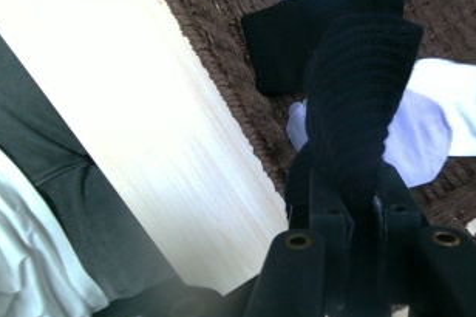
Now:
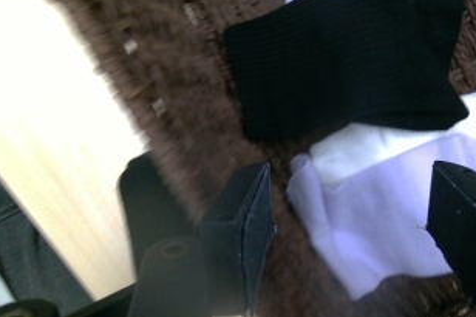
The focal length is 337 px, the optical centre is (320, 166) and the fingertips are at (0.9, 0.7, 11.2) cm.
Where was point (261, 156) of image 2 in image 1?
[268, 105]
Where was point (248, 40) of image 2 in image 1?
[257, 26]
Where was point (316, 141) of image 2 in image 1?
[306, 97]
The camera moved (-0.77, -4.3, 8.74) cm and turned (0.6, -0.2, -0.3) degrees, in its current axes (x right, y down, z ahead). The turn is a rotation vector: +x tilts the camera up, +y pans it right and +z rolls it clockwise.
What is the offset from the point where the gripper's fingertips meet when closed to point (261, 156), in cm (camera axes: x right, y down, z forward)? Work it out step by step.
Match in image 1: (268, 105)
Lens distortion: small
Corrected for the turn = (268, 105) rotated by (-0.6, 0.2, 0.3) degrees = (270, 108)
Parallax in y = 108 − 156 = -48 px
Pixels from centre = 108 − 166 = -58 px
Depth = (focal length × move down − pixels from centre × move ahead) ÷ parallax = (337 × (-4.3) − (-58) × 8.74) ÷ (-48) = (-1449.1 − (-506.92)) ÷ (-48) = -942.18 ÷ (-48) = 19.6 cm
Right of the camera = (x − centre x) × depth ÷ focal length = (261 − 320) × 19.6 ÷ 337 = -3.4 cm
Down from the camera = (y − centre y) × depth ÷ focal length = (156 − 166) × 19.6 ÷ 337 = -0.6 cm
Offset = (right, down, depth) − fingertips = (-3.4, -0.6, 19.6) − (0.9, 0.7, 11.2) = (-4.3, -1.3, 8.4) cm
Between the fingers? no
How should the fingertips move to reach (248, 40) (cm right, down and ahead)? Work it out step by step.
Match in image 1: (257, 26)
Lens distortion: small, but the parallax is too slight for a reliable depth
Estimated depth ≈ 19.6 cm
Right of the camera = (x − centre x) × depth ÷ focal length = (248 − 320) × 19.6 ÷ 337 = -4.2 cm
Down from the camera = (y − centre y) × depth ÷ focal length = (40 − 166) × 19.6 ÷ 337 = -7.3 cm
Offset = (right, down, depth) − fingertips = (-4.2, -7.3, 19.6) − (0.9, 0.7, 11.2) = (-5.1, -8.0, 8.4) cm
Between the fingers? no
